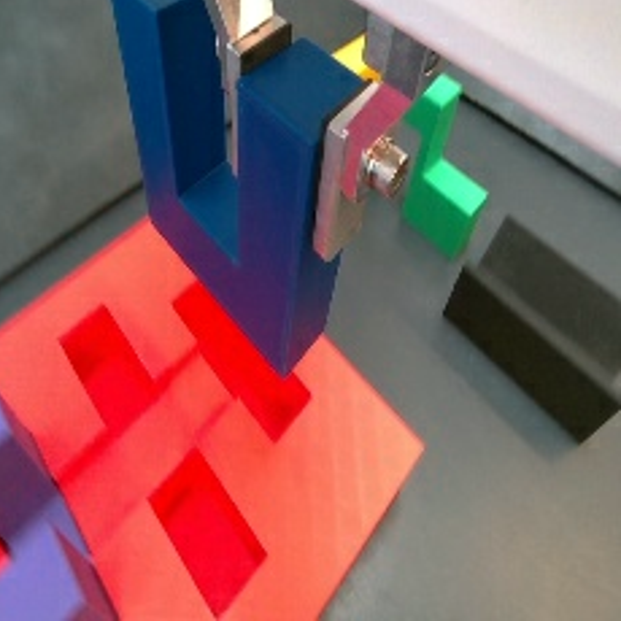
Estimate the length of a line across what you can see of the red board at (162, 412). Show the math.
Physical size ~ 23.0 cm
Opposite edges: (50, 292), (330, 592)
Apparent size = sqrt((330 - 50)**2 + (592 - 292)**2) = 410 px
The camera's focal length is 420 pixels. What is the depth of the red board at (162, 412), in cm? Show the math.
Distance = focal length * physical size / apparent size = 420 * 23.0 / 410 = 23.6 cm
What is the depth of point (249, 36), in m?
0.134
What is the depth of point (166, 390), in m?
0.273
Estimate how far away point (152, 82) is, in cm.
16.9
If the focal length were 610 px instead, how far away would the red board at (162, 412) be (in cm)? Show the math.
Distance = focal length * physical size / apparent size = 610 * 23.0 / 410 = 34.2 cm
